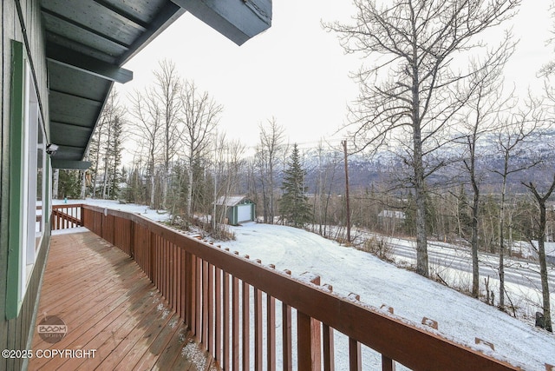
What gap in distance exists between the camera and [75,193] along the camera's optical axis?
21.4 m

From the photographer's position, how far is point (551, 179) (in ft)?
20.7

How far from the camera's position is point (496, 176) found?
7.97m

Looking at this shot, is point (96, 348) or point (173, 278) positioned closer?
point (96, 348)

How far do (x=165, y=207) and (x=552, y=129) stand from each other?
739 inches

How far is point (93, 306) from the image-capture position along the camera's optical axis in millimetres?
2705

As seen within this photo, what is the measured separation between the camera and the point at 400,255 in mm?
14797

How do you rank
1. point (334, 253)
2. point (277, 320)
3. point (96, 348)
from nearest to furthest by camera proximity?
point (96, 348), point (277, 320), point (334, 253)

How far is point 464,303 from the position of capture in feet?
18.8

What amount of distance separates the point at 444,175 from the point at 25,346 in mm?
10055

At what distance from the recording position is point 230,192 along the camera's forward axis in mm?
10836

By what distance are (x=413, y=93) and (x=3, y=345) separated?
370 inches

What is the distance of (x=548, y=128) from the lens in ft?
22.3

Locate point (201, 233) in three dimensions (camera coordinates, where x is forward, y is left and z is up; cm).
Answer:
(1041, 333, -210)

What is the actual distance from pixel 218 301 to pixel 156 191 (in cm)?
1966

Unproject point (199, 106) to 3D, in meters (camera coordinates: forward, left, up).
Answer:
(13.69, 4.54, 4.56)

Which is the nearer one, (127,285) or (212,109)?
(127,285)

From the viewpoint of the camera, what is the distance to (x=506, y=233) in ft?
35.7

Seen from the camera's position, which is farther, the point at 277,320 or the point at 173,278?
the point at 277,320

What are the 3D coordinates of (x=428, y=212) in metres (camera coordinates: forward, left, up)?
(12.66, -8.09, -1.44)

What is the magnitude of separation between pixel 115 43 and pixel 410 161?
8312 mm

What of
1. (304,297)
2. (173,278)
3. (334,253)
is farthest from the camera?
(334,253)

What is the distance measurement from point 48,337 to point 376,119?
869 centimetres
